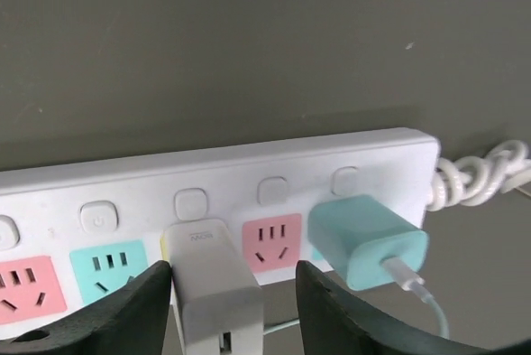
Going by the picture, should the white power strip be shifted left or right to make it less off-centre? right
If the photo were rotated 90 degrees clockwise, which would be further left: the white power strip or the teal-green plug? the teal-green plug
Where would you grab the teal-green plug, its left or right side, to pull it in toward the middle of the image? left
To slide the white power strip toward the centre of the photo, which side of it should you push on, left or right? left
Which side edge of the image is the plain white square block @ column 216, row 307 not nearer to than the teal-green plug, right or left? right
